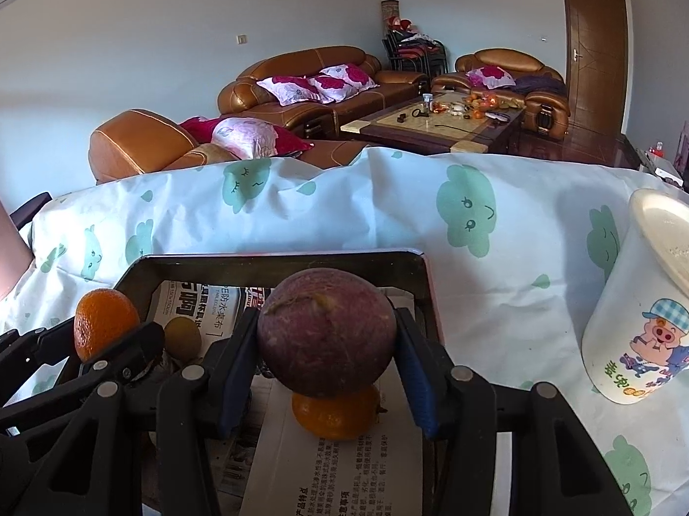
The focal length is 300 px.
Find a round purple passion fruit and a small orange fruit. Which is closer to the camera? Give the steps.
Round purple passion fruit: pixel (327, 329), depth ~ 8.8 cm
Small orange fruit: pixel (340, 418), depth ~ 10.8 cm
Depths: 8.8 < 10.8
Closer to the camera: round purple passion fruit
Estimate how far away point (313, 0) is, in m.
2.637
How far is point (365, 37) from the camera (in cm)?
338.4
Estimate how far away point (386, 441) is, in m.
0.118
